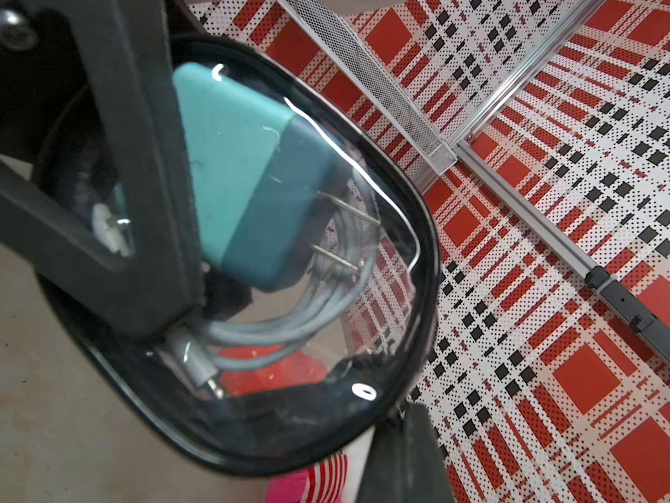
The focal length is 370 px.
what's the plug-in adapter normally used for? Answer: charging phones and other devices
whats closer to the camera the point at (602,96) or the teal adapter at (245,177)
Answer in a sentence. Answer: Out of the point at (602,96) and the teal adapter at (245,177), closest to the camera is the teal adapter at (245,177).
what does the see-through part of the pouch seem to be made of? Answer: it looks like clear, shiny plastic.
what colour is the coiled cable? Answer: the coiled cable is light grey.
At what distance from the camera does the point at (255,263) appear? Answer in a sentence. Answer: The distance from the camera to the point at (255,263) is 96 millimetres.
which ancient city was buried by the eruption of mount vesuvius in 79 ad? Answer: pompeii was buried by that eruption, along with nearby herculaneum.
